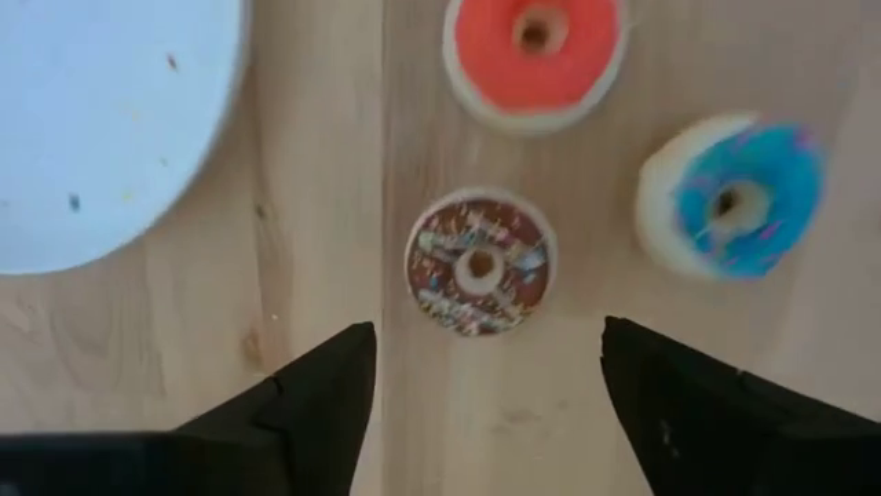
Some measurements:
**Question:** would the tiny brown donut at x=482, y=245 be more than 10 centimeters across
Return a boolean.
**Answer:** False

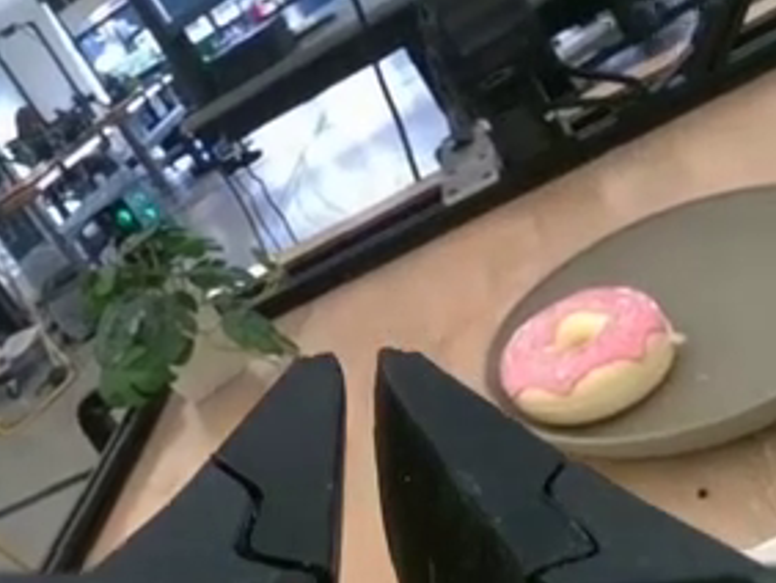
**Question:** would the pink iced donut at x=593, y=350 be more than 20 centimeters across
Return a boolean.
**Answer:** False

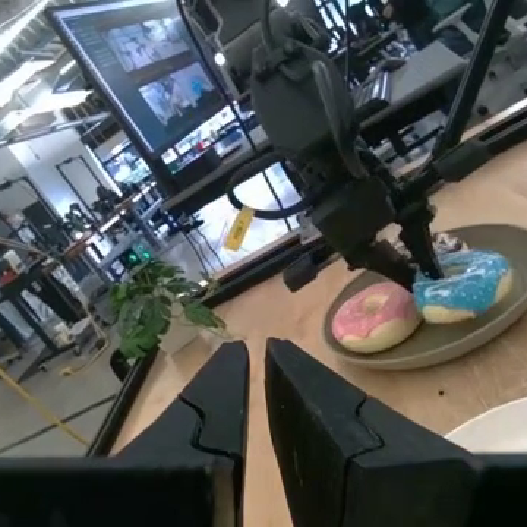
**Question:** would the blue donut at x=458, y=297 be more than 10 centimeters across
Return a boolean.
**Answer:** False

